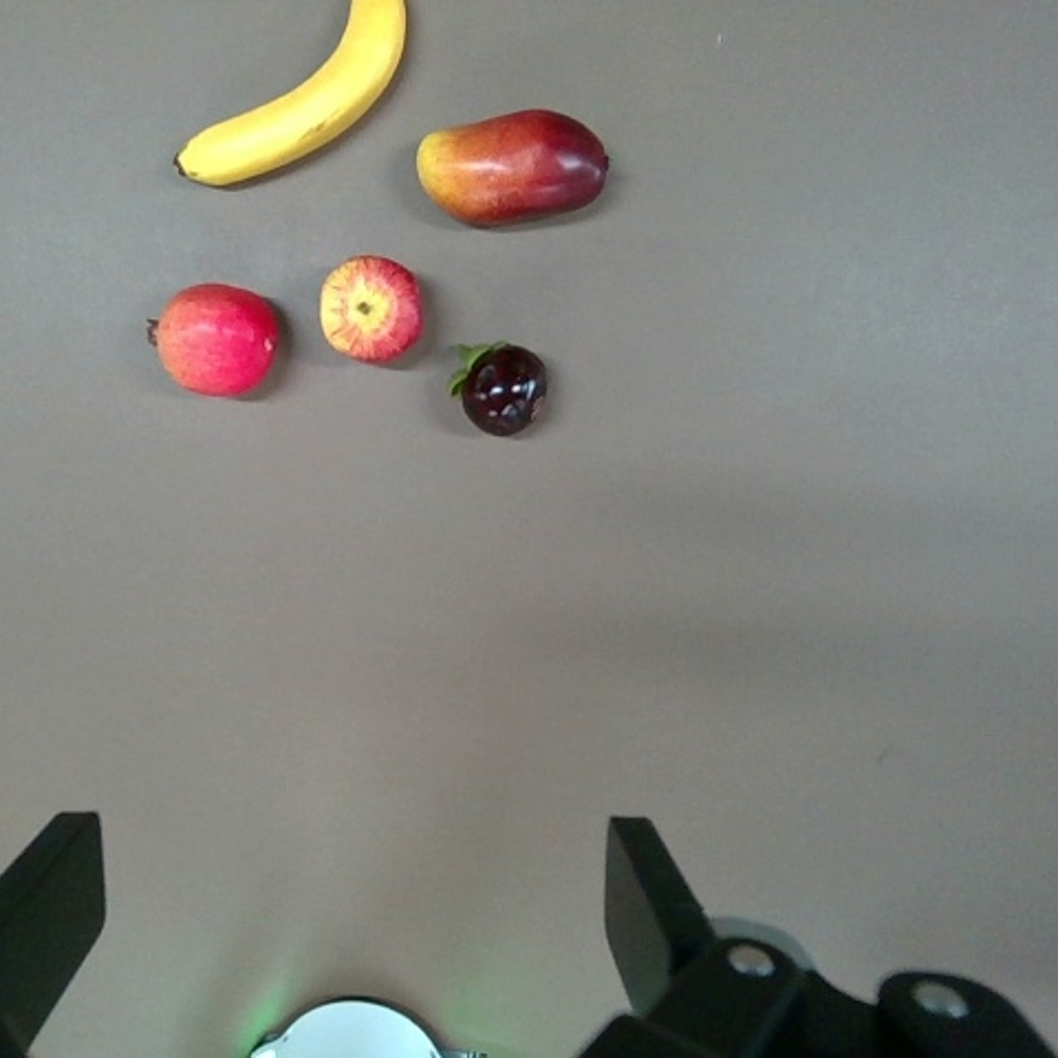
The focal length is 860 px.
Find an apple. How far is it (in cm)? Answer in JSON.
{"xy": [369, 307], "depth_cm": 54.6}
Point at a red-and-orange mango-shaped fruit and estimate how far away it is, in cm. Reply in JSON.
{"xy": [516, 166], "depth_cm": 53.0}
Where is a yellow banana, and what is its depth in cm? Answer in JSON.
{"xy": [265, 137], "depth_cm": 55.7}
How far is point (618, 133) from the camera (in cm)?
57.4
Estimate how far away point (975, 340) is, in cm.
58.4
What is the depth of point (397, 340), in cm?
55.3
